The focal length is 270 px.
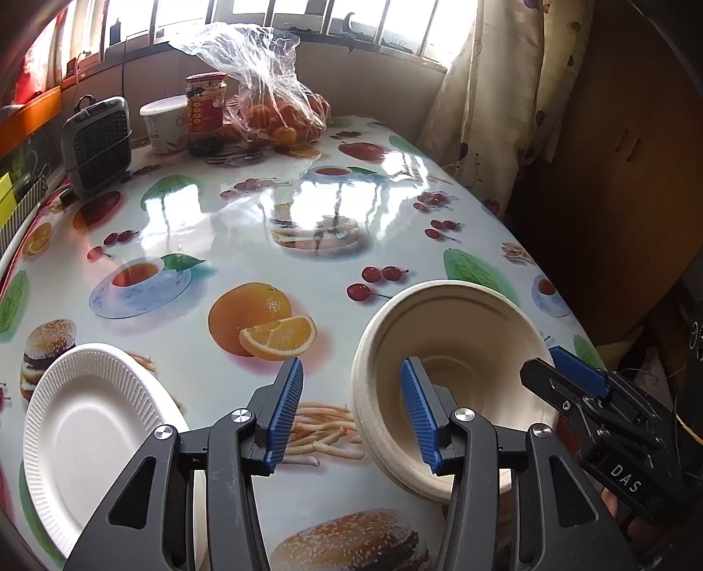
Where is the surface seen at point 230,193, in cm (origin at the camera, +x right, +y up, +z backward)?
(-14.2, 12.0, -28.2)

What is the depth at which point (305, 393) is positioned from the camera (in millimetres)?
165

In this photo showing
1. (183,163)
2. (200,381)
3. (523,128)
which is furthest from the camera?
(523,128)

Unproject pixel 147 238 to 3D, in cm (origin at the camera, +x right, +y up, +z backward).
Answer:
(-20.6, 5.7, -21.5)

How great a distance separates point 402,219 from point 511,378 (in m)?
0.22

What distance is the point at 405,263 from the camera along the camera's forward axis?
0.26 meters

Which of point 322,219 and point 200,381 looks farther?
point 322,219

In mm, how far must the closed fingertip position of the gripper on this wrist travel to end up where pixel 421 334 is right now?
55

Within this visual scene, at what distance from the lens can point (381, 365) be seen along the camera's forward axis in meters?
0.14

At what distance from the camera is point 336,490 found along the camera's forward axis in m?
0.13

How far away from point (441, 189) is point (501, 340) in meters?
0.30

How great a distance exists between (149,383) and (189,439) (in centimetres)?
7.7

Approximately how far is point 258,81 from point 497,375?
508 mm

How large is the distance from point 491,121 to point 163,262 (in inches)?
25.15

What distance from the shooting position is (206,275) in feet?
0.67

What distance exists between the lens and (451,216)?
1.113ft

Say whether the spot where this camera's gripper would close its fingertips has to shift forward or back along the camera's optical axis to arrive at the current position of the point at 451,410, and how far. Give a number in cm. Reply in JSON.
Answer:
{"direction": "back", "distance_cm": 5.1}

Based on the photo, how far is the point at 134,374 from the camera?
112 mm

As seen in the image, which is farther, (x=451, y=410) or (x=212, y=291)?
(x=212, y=291)

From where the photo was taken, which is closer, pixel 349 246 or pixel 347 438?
pixel 347 438

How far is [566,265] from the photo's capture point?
2.377ft

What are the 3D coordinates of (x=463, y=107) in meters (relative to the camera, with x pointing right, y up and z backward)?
(0.308, 0.505, -0.553)

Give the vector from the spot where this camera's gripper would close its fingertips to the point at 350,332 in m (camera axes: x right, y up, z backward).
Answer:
(0.001, 0.007, -0.071)

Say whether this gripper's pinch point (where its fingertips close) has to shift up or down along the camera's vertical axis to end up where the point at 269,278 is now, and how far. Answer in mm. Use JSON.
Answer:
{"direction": "up", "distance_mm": 48}

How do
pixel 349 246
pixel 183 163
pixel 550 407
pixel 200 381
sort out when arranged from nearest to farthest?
pixel 550 407
pixel 200 381
pixel 349 246
pixel 183 163

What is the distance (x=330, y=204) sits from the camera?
0.987 feet

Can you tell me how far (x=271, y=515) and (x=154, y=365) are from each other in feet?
0.41
